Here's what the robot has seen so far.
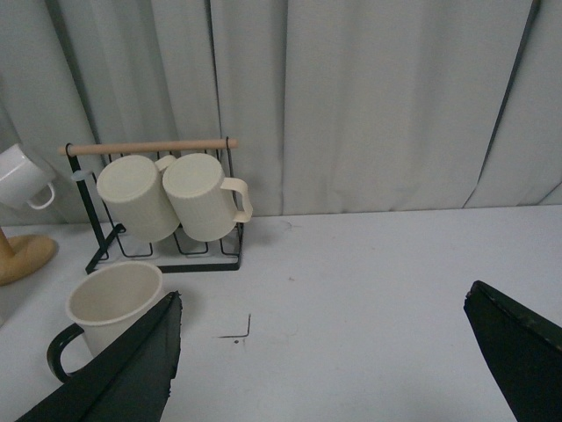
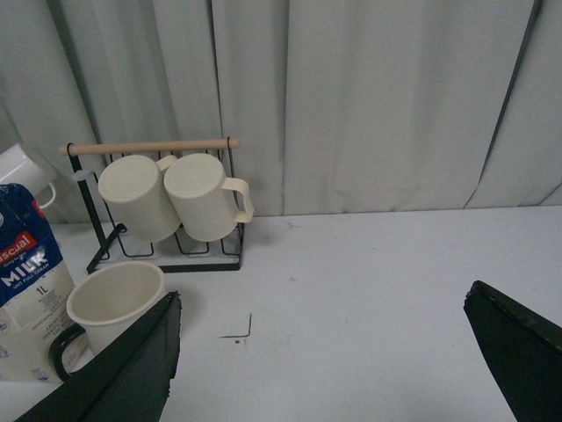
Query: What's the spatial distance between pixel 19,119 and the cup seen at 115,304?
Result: 0.330 m.
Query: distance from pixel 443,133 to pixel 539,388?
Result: 0.535 m.
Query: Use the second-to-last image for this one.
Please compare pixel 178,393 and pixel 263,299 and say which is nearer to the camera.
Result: Pixel 178,393.
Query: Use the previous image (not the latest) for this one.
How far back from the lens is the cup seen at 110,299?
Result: 0.387 m.
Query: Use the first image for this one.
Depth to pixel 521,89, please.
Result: 0.500 m.
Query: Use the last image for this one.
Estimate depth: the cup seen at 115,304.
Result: 0.394 m.
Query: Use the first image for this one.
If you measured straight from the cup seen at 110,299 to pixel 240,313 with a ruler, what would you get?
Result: 0.152 m.
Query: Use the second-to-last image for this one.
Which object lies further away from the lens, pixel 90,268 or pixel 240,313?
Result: Pixel 90,268.
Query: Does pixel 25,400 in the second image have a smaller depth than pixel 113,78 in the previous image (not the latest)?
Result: Yes.
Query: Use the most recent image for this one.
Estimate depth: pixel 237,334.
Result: 0.413 m.
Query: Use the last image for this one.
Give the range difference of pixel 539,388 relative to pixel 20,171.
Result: -0.399 m.
